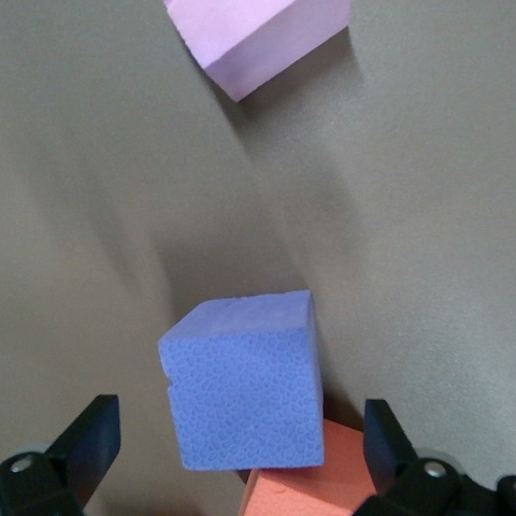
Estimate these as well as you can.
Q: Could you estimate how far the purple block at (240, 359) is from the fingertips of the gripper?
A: 0.025 meters from the fingertips.
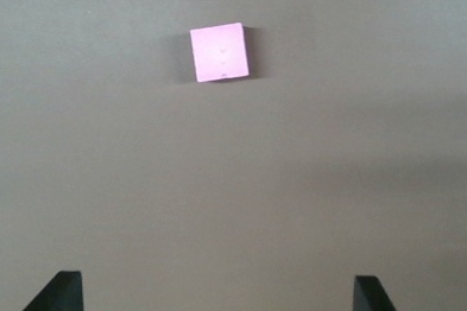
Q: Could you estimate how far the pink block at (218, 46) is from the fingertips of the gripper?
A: 0.405 meters from the fingertips.
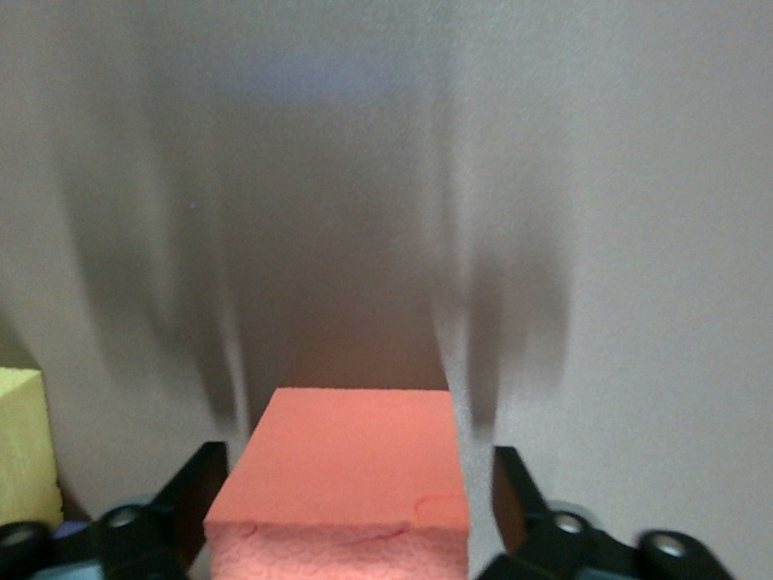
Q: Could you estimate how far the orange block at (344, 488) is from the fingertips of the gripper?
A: 0.056 meters from the fingertips.
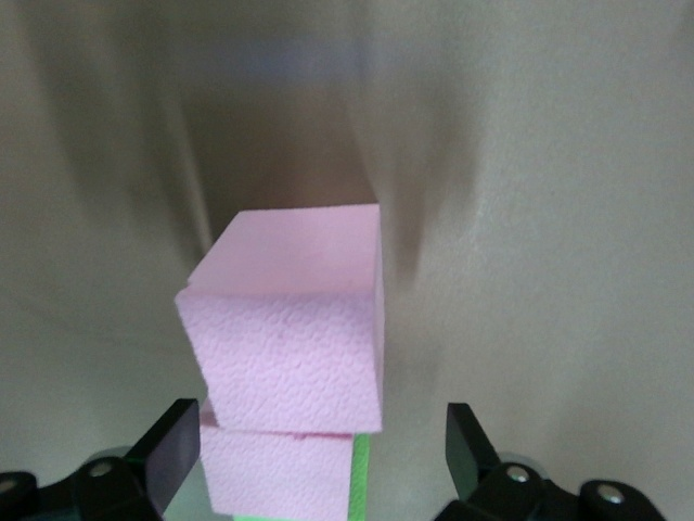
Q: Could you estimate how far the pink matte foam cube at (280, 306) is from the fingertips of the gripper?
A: 0.068 meters from the fingertips.
